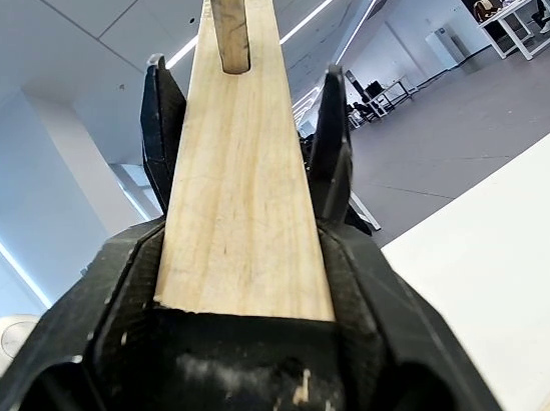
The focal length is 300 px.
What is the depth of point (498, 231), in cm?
44.6
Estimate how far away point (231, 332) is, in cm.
6.6
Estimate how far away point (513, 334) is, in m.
0.302
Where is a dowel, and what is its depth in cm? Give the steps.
Pixel: (227, 8)
Edge pixels: (213, 11), (245, 8)
Span in pixels = sqrt((245 - 213)^2 + (11 - 8)^2) = 32 px
Real span ≈ 1.1 cm
Distance from the camera = focal length * real span / span in pixels = 300 * 1.1 / 32 = 10.3 cm
